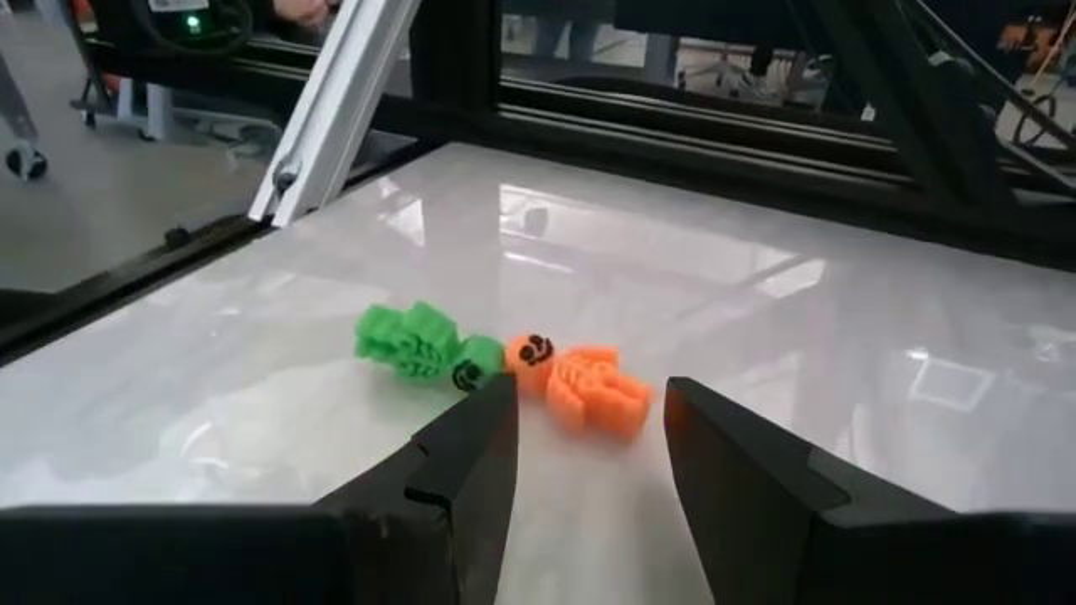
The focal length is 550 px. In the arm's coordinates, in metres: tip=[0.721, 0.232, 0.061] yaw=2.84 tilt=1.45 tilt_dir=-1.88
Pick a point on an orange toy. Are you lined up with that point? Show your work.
Orange toy: pixel (580, 380)
Going straight down, the gripper lands at: (584, 456)
Error right in the image ≈ -0.001 m
Error up in the image ≈ 0.010 m
Image right, in the arm's axes = (cos(yaw), sin(yaw)) = (cos(2.84), sin(2.84)) = (-0.955, 0.297)
Image up, in the arm's axes = (-sin(yaw), cos(yaw)) = (-0.297, -0.955)
Move = error right · image right + error up · image up = -0.001 · (-0.955, 0.297) + 0.010 · (-0.297, -0.955) = (-0.002, -0.010) m
Target = tip + move = (0.721, 0.232) + (-0.002, -0.010) = (0.719, 0.222) m
Length of the move = √((-0.002)² + (-0.010)²) = 0.010 m
Lined up (within 0.02 m)? 0.010 < 0.02, so yes
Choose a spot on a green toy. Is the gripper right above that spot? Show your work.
Green toy: pixel (412, 341)
Going straight down, the gripper lands at: (584, 456)
Error right in the image ≈ -0.039 m
Error up in the image ≈ 0.018 m
Image right, in the arm's axes = (cos(yaw), sin(yaw)) = (cos(2.84), sin(2.84)) = (-0.955, 0.297)
Image up, in the arm's axes = (-sin(yaw), cos(yaw)) = (-0.297, -0.955)
Move = error right · image right + error up · image up = -0.039 · (-0.955, 0.297) + 0.018 · (-0.297, -0.955) = (0.032, -0.029) m
Target = tip + move = (0.721, 0.232) + (0.032, -0.029) = (0.753, 0.203) m
Length of the move = √(0.032² + (-0.029)²) = 0.043 m
Lined up (within 0.02 m)? 0.043 ≥ 0.02, so no
